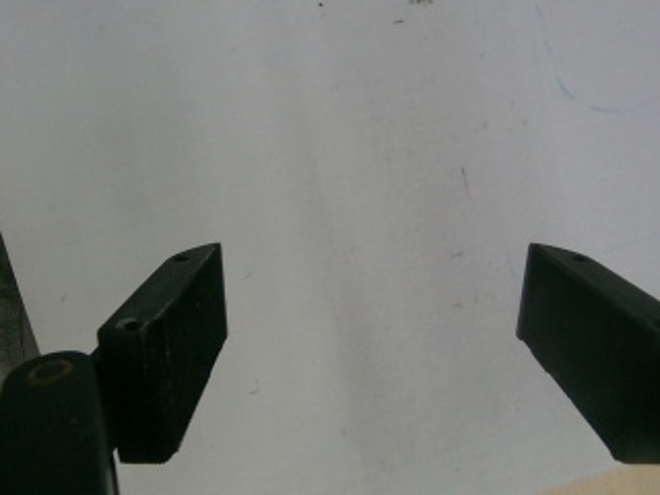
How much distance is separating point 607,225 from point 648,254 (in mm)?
29

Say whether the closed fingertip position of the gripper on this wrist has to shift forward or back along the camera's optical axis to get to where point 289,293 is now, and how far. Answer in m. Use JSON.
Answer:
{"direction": "forward", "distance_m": 0.122}

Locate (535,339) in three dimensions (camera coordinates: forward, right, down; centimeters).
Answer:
(10.3, 4.7, 2.1)

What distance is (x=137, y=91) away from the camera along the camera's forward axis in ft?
0.74

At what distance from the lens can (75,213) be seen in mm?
227

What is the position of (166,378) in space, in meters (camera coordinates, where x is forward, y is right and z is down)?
(0.073, -0.027, 0.021)

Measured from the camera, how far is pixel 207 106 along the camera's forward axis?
0.23 meters

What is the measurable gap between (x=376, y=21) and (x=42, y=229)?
201 millimetres

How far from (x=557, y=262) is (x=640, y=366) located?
27 millimetres

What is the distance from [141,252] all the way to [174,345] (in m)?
0.17

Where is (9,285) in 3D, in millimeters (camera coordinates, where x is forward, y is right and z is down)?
(342, -246, 29)

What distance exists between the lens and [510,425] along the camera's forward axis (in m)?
0.24

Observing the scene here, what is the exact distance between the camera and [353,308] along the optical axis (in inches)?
9.33

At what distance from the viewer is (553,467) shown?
24.7 centimetres

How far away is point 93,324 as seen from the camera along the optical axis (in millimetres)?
230

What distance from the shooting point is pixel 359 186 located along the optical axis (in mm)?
235

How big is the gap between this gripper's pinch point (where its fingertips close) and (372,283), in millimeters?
126

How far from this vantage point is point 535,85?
9.38 inches

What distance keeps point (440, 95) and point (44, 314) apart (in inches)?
9.21

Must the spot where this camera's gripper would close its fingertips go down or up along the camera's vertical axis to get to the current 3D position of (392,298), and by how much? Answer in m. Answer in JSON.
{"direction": "down", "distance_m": 0.020}

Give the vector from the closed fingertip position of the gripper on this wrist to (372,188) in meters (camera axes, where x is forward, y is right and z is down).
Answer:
(0.123, 0.013, -0.037)

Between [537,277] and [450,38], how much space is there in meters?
0.18
